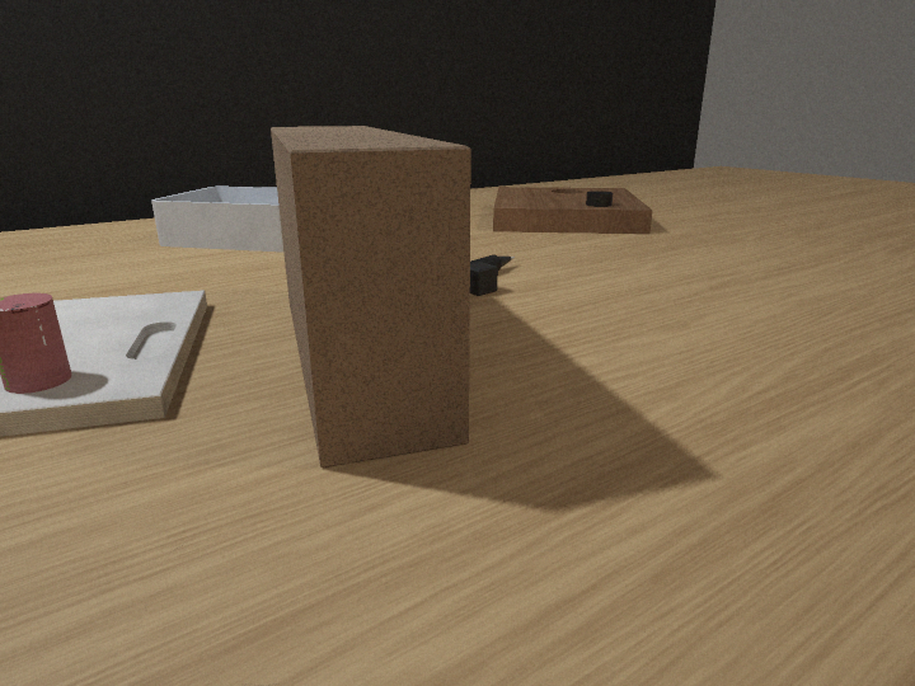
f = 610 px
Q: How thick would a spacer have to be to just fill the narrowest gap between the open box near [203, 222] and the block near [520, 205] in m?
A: 0.159
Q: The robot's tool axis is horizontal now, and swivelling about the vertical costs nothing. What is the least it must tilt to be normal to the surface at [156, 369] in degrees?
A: 90
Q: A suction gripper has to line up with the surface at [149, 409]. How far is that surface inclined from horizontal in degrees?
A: 90
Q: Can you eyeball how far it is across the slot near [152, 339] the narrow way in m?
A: 0.016
